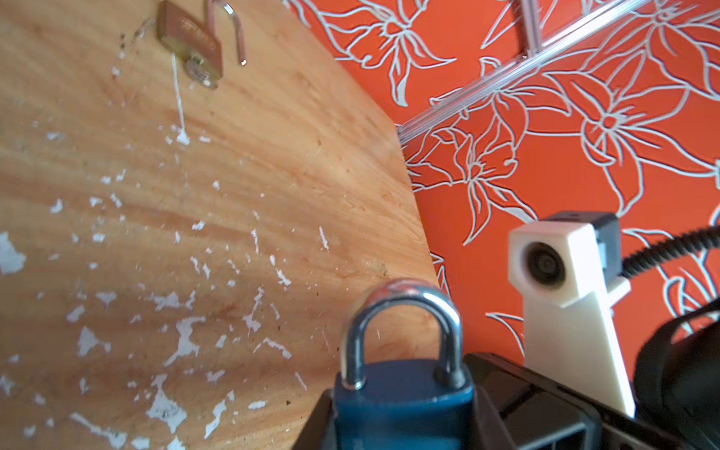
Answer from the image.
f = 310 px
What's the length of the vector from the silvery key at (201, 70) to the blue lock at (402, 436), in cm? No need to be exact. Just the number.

35

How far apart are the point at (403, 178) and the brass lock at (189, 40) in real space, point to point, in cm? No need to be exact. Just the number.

51

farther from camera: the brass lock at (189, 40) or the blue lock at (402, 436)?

brass lock

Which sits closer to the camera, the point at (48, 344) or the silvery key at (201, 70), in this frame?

point at (48, 344)

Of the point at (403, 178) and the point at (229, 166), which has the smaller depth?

point at (229, 166)

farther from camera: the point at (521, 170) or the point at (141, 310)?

point at (521, 170)

